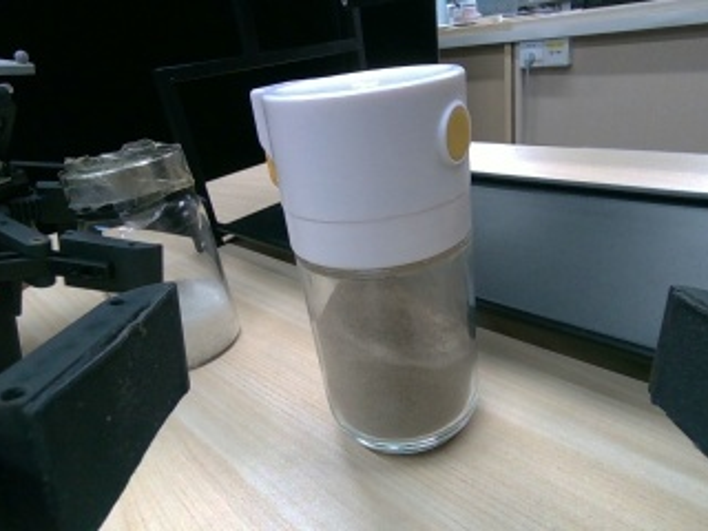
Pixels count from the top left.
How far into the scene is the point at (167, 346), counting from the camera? approx. 85 millimeters
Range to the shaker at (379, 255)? approx. 144 millimeters
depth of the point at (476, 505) approx. 165 millimeters
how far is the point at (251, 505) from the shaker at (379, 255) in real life approx. 109 millimeters
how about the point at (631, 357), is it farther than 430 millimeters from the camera no
